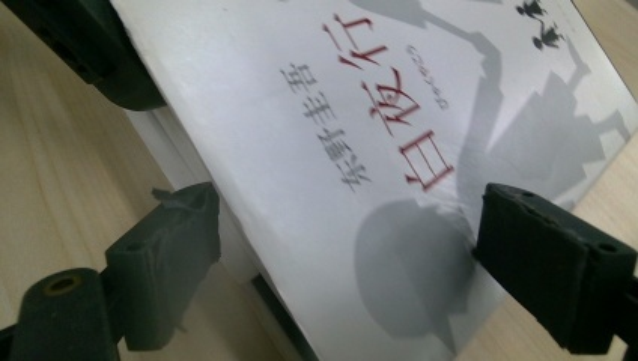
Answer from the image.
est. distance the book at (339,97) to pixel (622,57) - 32 cm
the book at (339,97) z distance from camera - 9 cm
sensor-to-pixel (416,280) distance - 8 cm
